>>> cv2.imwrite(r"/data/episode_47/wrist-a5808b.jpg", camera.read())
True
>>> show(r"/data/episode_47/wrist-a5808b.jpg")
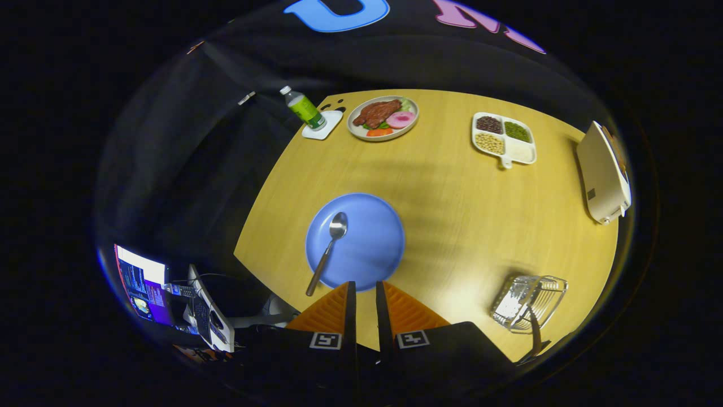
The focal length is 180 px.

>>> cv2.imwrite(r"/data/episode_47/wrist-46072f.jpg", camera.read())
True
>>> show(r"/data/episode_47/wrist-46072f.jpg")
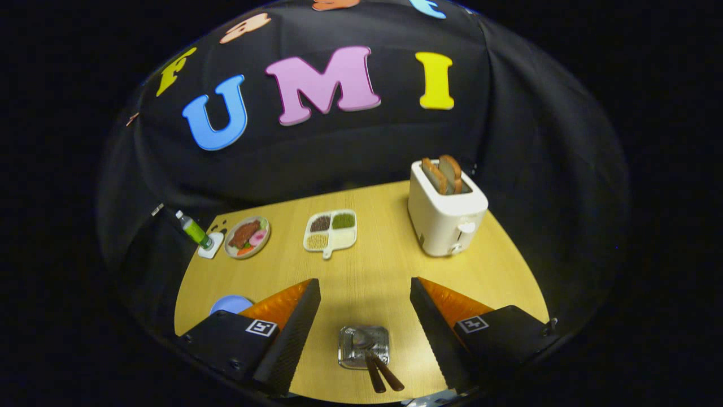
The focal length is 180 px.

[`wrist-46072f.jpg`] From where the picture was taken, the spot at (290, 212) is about 65 centimeters away.
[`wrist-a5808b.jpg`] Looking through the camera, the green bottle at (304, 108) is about 45 centimeters away.
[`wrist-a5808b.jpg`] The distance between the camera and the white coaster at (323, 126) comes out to 54 centimeters.
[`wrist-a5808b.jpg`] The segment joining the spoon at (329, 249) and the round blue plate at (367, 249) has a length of 8 centimeters.
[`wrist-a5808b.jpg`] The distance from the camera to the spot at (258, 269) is 42 centimeters.
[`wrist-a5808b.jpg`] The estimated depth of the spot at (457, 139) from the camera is 36 centimeters.
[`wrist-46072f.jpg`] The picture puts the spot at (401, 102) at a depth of 49 centimeters.
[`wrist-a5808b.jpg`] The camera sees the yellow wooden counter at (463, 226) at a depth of 29 centimeters.
